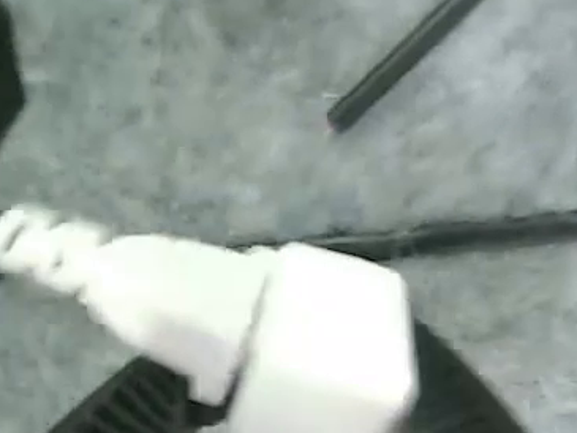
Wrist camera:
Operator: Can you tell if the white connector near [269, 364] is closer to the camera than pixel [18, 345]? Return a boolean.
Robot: true
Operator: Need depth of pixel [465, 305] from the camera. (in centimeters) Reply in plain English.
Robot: The distance between the lens and pixel [465, 305] is 13.4cm.
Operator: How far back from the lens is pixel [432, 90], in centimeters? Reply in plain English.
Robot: The distance between the lens and pixel [432, 90] is 11.9cm.
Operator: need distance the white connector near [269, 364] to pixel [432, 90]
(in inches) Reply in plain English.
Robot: The white connector near [269, 364] and pixel [432, 90] are 2.1in apart.
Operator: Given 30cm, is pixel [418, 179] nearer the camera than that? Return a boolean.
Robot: true
